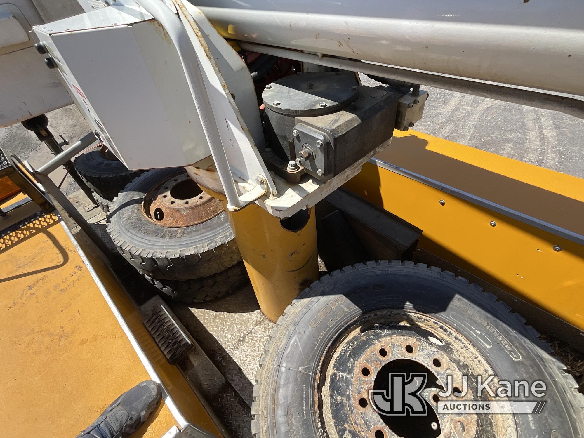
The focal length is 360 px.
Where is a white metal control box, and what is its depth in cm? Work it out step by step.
Location: (128, 85)
Edges: (72, 17), (189, 164)
Apparent size = sqrt((189 - 72)^2 + (164 - 17)^2) = 188 px
True size: about 62.1 cm
Distance from the camera = focal length * true size / apparent size = 360 * 62.1 / 188 = 118.9 cm
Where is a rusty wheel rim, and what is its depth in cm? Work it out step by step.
Location: (179, 202)
Edges: (143, 200), (222, 206)
Apparent size = sqrt((222 - 143)^2 + (206 - 200)^2) = 79 px
True size: about 54.2 cm
Distance from the camera = focal length * true size / apparent size = 360 * 54.2 / 79 = 247.0 cm
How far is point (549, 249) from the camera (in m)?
1.70
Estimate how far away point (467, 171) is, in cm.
201.5
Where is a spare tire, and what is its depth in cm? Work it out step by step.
Location: (171, 227)
Edges: (116, 196), (236, 262)
Apparent size = sqrt((236 - 116)^2 + (262 - 196)^2) = 137 px
True size: about 88.1 cm
Distance from the camera = focal length * true size / apparent size = 360 * 88.1 / 137 = 231.5 cm
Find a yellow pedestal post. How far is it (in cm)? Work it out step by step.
Location: (276, 255)
Edges: (257, 205), (289, 303)
Apparent size = sqrt((289 - 257)^2 + (303 - 205)^2) = 103 px
True size: about 54.6 cm
Distance from the camera = focal length * true size / apparent size = 360 * 54.6 / 103 = 190.8 cm
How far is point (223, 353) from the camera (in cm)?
247.5
